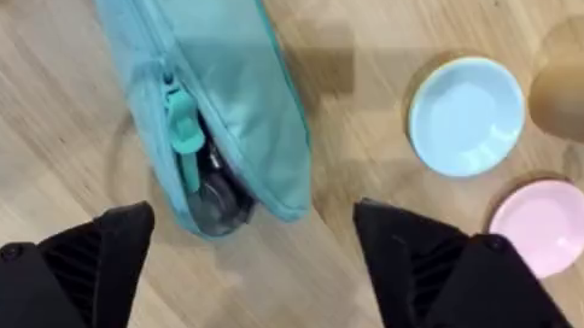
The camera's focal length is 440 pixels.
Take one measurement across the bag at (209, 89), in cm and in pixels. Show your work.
Real size ≈ 9.3 cm
Opposite edges: (133, 116), (284, 64)
Apparent size = √((284 - 133)² + (116 - 64)²) = 160 px
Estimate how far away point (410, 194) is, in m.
0.328
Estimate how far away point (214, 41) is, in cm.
21.4
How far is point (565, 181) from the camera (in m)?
0.326
